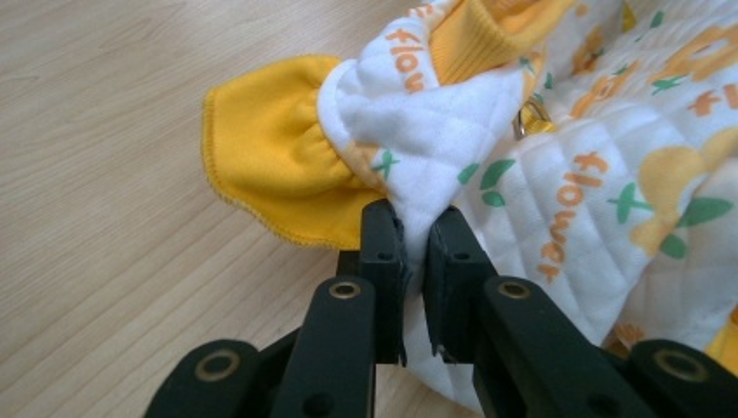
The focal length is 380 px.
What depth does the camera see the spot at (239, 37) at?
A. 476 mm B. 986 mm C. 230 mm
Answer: C.
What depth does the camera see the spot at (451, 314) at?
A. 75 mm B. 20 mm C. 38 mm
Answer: A.
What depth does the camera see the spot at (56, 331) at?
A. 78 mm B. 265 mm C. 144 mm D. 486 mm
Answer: C.
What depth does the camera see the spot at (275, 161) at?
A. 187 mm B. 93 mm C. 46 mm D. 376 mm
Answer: B.
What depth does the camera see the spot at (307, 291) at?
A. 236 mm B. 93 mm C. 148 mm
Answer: C.
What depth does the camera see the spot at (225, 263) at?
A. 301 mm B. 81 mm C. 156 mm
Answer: C.
